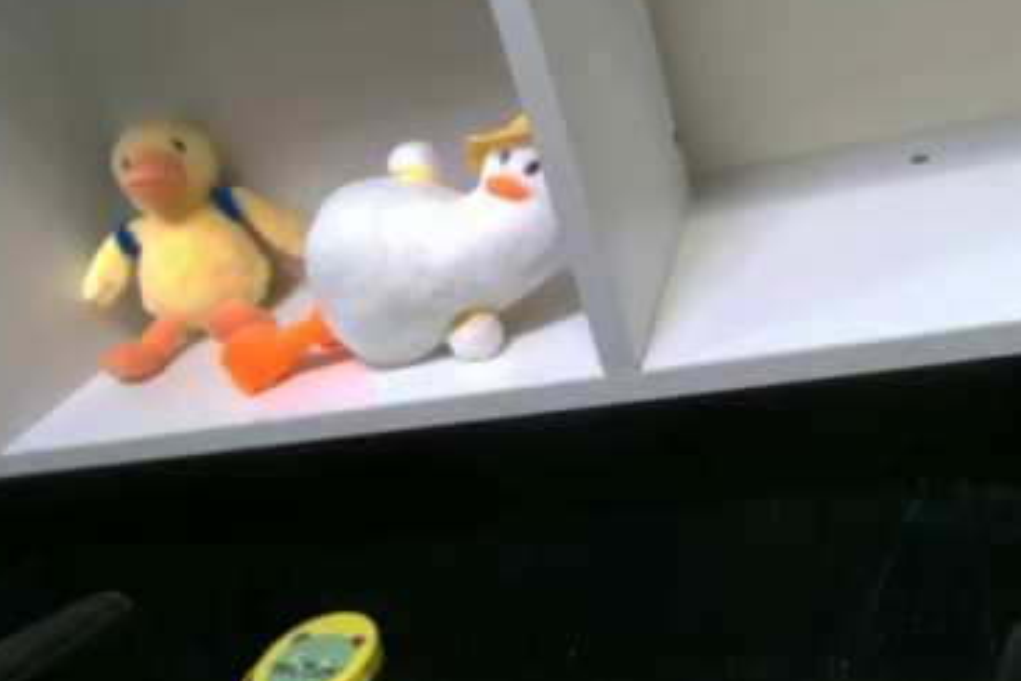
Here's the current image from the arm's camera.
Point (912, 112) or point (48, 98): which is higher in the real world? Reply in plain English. It's point (48, 98).
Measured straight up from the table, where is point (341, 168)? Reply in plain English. Its height is 142 millimeters.
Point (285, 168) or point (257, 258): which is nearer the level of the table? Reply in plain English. It's point (257, 258).
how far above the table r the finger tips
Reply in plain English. The drop is 176 millimeters.
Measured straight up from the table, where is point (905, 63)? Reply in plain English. It's 121 millimeters up.
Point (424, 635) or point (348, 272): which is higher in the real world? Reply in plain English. Point (348, 272) is higher.
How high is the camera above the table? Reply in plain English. The camera is at 246 millimeters.
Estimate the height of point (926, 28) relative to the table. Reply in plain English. Its height is 135 millimeters.
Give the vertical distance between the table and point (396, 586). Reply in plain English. Its height is 0 millimeters.
